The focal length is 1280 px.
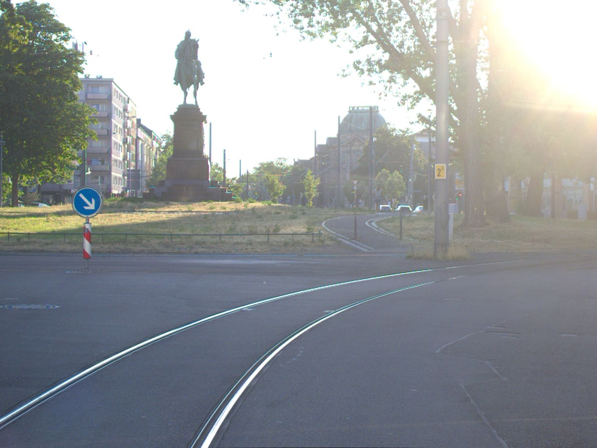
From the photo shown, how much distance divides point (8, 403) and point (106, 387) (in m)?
1.02

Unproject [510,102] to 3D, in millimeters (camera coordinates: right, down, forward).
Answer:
(8828, -5016, 53174)

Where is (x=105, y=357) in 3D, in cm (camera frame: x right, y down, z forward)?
(-190, 130, 1257)

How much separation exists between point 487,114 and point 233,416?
38.8m

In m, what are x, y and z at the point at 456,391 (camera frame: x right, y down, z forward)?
(1.31, 1.37, 10.59)

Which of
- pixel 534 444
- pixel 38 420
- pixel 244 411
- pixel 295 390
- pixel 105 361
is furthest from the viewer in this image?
pixel 105 361

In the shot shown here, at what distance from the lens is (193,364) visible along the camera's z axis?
12.1 m

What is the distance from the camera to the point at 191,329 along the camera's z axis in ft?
50.9

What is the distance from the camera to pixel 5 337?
13.9 m

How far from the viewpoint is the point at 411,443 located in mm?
8178

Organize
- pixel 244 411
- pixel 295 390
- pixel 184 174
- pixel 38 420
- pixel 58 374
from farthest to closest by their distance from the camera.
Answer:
pixel 184 174, pixel 58 374, pixel 295 390, pixel 244 411, pixel 38 420

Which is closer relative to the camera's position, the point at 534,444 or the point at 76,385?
the point at 534,444

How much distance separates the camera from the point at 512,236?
44.5 metres

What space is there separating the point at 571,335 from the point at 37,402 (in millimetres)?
7847

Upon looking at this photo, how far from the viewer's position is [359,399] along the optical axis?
32.9 feet

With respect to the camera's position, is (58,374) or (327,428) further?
(58,374)

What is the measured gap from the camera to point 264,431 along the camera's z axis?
8617 mm

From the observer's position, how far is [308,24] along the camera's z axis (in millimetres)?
40209

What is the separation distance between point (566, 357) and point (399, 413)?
4.24 m

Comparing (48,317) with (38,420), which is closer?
(38,420)

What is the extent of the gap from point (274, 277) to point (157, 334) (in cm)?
1078

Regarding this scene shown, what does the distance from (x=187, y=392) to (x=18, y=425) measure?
1.91m

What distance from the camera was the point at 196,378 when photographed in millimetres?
11137
